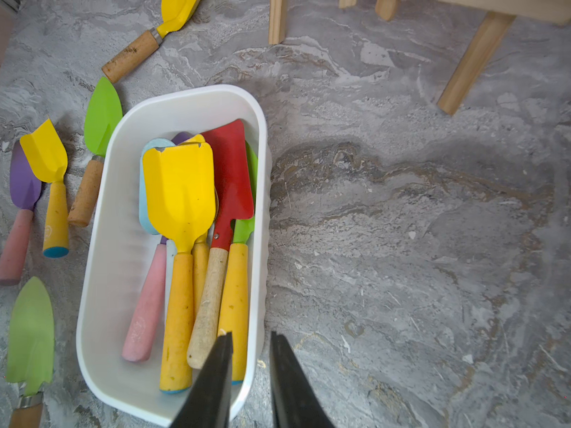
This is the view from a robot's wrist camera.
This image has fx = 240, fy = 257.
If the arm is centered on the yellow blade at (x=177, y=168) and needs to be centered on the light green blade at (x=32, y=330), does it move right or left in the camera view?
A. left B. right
A.
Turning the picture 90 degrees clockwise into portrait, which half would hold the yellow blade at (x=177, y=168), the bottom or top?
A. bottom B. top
B.
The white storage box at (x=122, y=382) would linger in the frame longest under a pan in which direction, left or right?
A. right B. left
B.
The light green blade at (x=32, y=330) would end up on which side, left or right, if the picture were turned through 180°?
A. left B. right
B.
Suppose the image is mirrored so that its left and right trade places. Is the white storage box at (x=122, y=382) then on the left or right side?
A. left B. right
B.
